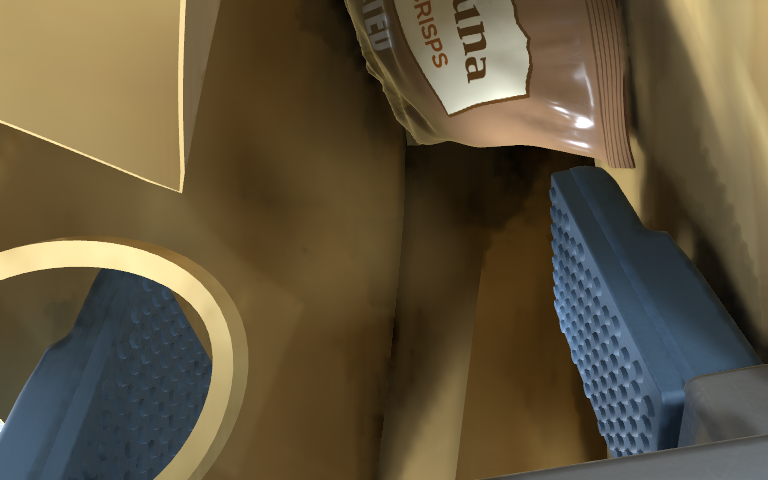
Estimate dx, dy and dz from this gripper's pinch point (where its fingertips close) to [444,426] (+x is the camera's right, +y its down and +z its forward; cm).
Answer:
(2.0, 4.0, 3.4)

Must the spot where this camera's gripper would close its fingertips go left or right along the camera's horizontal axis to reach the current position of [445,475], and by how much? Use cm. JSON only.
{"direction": "right", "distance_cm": 1.9}

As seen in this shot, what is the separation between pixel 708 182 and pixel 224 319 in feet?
0.234

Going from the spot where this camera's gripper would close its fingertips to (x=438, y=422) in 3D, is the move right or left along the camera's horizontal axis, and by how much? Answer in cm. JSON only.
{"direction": "right", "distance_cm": 1.9}

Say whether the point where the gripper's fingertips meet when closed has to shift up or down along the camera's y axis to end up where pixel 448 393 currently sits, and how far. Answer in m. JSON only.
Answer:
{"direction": "down", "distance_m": 0.034}

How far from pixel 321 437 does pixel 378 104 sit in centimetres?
13.3

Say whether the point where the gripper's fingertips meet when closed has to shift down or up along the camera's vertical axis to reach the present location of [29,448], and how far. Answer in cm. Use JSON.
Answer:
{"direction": "down", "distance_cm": 2.0}

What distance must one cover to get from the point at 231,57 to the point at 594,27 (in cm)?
9.5

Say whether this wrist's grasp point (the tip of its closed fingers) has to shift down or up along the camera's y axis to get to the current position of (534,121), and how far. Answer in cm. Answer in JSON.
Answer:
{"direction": "up", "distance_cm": 3.9}

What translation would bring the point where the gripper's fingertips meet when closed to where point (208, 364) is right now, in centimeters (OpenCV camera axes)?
(-3.6, 1.9, 1.0)

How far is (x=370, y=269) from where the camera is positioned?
22.6 cm

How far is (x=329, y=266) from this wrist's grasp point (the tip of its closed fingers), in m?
0.075

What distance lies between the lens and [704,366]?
7.6 cm

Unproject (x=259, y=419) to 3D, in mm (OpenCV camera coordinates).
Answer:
(-34, 49, 170)

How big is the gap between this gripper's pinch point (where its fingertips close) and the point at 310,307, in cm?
6.5

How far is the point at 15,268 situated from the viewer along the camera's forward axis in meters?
0.075

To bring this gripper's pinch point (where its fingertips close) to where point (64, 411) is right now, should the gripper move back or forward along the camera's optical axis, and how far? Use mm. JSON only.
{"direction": "back", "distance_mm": 38}

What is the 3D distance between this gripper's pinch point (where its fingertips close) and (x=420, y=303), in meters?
0.092

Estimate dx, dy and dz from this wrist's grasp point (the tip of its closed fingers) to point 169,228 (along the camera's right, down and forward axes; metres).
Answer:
(-0.050, -0.012, 0.026)

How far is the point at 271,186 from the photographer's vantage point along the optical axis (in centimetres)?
19.5
